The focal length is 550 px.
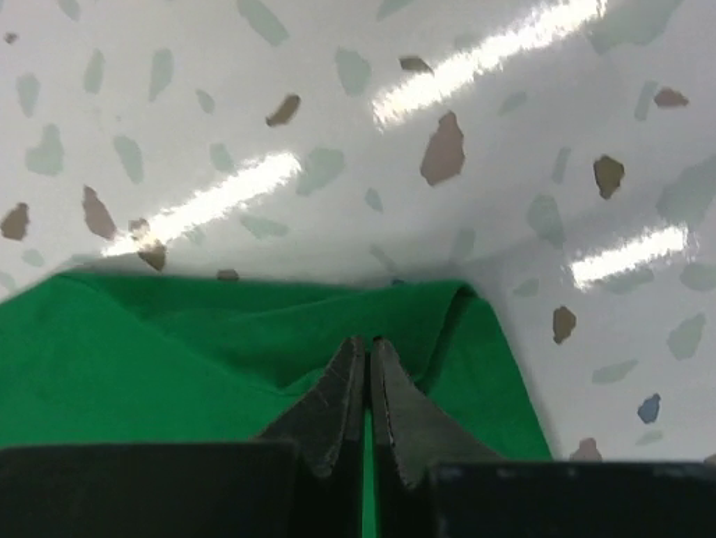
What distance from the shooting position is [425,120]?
6.66 inches

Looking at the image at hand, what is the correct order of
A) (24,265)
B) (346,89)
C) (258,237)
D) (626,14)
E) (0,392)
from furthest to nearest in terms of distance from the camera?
(0,392) → (24,265) → (258,237) → (346,89) → (626,14)

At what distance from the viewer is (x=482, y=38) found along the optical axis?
158 millimetres

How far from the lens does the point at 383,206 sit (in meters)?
0.181

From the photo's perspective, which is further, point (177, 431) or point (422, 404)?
point (177, 431)

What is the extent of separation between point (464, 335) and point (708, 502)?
15.4 cm

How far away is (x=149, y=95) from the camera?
0.191 m

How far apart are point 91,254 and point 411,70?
14.2 centimetres

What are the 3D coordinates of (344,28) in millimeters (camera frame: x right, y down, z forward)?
(-4, -73, 168)

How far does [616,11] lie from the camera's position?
0.147m

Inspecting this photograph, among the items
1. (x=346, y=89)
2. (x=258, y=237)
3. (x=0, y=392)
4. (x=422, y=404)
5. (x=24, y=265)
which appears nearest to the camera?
(x=422, y=404)

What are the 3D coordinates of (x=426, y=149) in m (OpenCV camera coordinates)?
(0.022, -0.037, 0.172)

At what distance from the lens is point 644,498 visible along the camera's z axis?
1.21 inches

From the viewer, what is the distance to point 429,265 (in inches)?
7.17

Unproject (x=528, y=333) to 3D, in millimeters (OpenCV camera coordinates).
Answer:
(57, 22, 180)

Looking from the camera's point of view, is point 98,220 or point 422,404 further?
point 98,220

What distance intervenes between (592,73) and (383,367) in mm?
104

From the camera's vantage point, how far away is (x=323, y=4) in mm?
167

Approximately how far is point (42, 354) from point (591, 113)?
9.33 inches

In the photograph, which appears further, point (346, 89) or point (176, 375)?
point (176, 375)

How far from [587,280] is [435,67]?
81mm

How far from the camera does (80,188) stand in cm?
21.0

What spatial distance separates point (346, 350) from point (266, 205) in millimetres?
80
